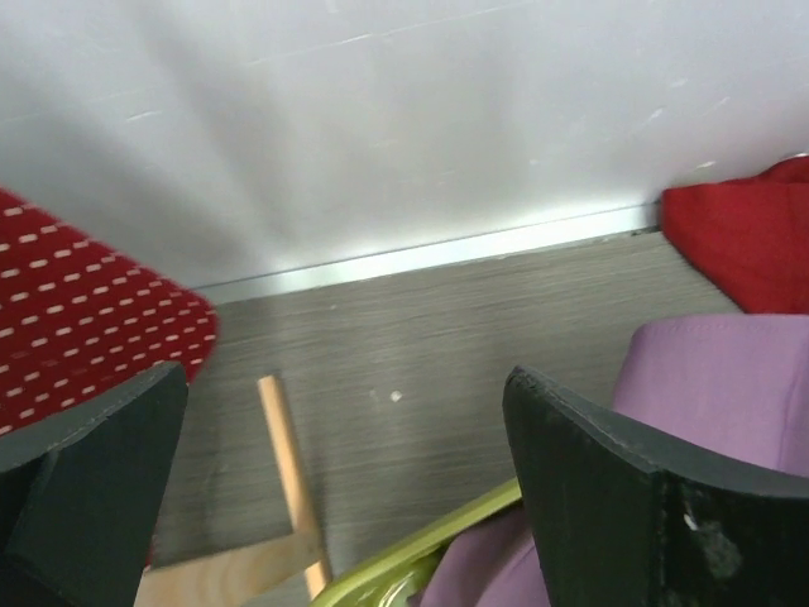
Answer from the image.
Along where the gripper points, the separation between its tips and the skirt at pixel (759, 380) is 4.7 cm.
To bring the tool in line with the skirt at pixel (759, 380), nudge it right.
